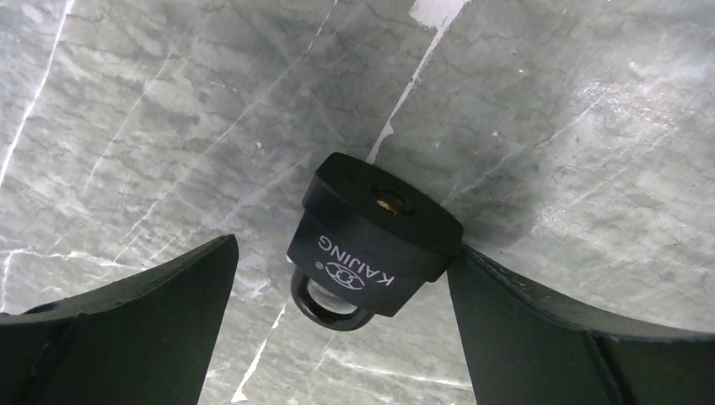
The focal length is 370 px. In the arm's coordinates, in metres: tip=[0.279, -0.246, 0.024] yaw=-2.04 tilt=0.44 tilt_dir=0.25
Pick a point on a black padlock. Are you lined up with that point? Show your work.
Black padlock: at (376, 244)
Where the gripper would land: (341, 247)
Gap right in the image ≈ 0.020 m
Gap up in the image ≈ 0.021 m
Image right, in the arm's axes = (cos(yaw), sin(yaw)) = (cos(-2.04), sin(-2.04)) = (-0.452, -0.892)
Image up, in the arm's axes = (-sin(yaw), cos(yaw)) = (0.892, -0.452)
Move = gap right × image right + gap up × image up = 0.020 × (-0.452, -0.892) + 0.021 × (0.892, -0.452) = (0.010, -0.027) m
New position = tip + move = (0.279, -0.246) + (0.010, -0.027) = (0.289, -0.273) m
Distance to move = √(0.010² + (-0.027)²) = 0.029 m
Lined up (within 0.02 m)? 0.029 ≥ 0.02, so no
